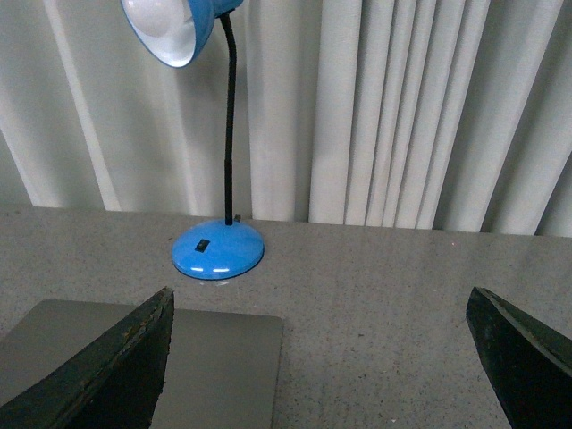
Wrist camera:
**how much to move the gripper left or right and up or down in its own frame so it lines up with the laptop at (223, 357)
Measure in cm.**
left by 7.5 cm / down by 24.7 cm

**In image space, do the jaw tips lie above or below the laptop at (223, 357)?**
above

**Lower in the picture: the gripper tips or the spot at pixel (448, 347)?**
the spot at pixel (448, 347)

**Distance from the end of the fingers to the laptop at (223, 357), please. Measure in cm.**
31.3 cm

